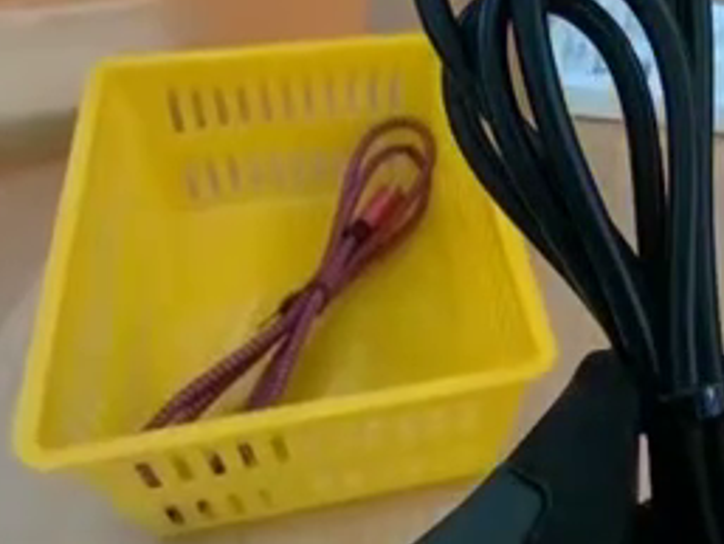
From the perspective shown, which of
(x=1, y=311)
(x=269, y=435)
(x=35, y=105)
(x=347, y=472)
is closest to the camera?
(x=269, y=435)

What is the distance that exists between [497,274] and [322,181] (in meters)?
0.109

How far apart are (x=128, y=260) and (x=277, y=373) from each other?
56 mm

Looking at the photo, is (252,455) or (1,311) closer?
(252,455)

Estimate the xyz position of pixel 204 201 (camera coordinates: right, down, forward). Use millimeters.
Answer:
(-52, -24, 331)

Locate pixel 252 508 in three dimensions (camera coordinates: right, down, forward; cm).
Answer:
(-2.5, 5.8, 23.8)

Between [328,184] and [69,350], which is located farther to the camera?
[328,184]

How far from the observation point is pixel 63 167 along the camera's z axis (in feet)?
1.199

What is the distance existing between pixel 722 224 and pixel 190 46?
0.686ft

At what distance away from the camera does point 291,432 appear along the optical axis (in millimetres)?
207

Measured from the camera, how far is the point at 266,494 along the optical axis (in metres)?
0.233

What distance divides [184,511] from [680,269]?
0.172m

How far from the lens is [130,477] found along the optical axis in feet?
0.701

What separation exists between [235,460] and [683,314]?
144 mm

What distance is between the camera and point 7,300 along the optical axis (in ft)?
1.043

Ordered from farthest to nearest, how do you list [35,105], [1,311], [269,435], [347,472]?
[35,105] → [1,311] → [347,472] → [269,435]

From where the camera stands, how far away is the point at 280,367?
262mm

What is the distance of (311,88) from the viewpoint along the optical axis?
316 mm

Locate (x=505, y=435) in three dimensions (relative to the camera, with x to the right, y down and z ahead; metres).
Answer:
(0.036, 0.041, 0.228)

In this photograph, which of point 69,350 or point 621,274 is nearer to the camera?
point 621,274

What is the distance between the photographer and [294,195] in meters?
0.334

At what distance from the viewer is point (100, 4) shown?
34.0cm

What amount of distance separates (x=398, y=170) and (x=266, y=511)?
13.2 centimetres
